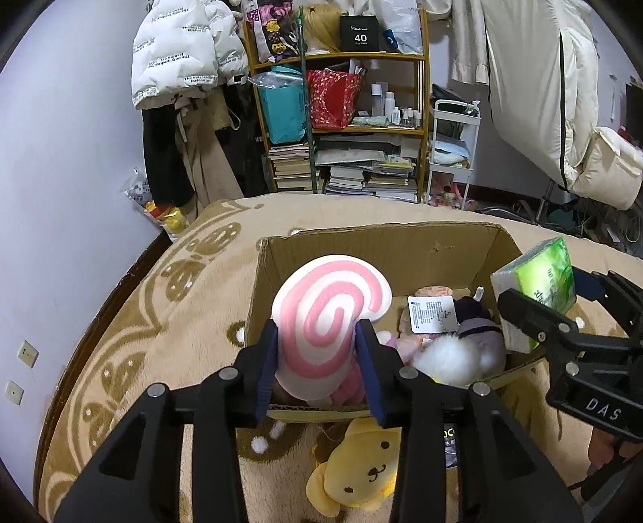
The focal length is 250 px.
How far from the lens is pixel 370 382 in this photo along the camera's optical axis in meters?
0.084

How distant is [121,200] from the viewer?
0.828 metres

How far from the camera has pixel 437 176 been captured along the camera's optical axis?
3.521 ft

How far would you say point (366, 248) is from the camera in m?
0.228

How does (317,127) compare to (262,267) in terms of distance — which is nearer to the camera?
(262,267)

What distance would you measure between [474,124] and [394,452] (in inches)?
40.51

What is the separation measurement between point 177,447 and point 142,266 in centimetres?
126.6

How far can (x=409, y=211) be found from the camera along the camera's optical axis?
43.4 cm

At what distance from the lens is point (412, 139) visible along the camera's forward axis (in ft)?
2.991

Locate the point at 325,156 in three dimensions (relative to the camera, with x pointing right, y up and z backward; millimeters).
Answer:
(31, 463, -1012)

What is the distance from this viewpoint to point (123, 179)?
2.645 ft

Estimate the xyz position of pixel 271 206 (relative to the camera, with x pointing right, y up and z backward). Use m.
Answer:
(-0.093, 0.113, -0.487)

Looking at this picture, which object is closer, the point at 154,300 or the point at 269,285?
the point at 269,285

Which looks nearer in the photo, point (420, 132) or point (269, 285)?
point (269, 285)

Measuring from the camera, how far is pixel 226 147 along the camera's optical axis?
96.1cm

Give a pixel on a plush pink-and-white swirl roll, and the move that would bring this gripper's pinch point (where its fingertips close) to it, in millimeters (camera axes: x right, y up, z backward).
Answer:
[332,314], offset (7, 10, 13)

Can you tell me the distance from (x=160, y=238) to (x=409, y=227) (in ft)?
4.203

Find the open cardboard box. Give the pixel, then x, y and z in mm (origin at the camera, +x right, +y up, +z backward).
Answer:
(362, 248), at (41, 13, -228)

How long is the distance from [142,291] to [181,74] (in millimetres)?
632
